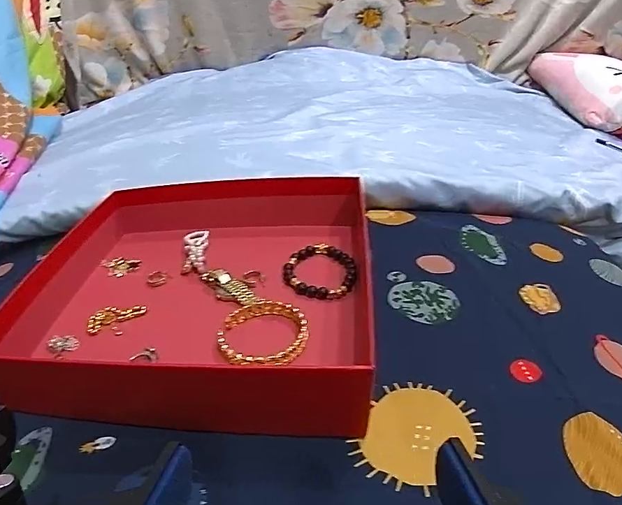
The z-distance from the camera to the spot at pixel (x=537, y=361) is 24 cm.
From the lens, the spot at pixel (x=242, y=478) is about 18 cm away.
Between the spot at pixel (x=574, y=311) and the spot at pixel (x=11, y=232), the one that comes first in depth is the spot at pixel (x=574, y=311).
When the spot at pixel (x=544, y=77) and the spot at pixel (x=462, y=345) are compared by distance to the camera, the closer is the spot at pixel (x=462, y=345).
In camera coordinates, the spot at pixel (x=502, y=28) has a depth of 100 cm.
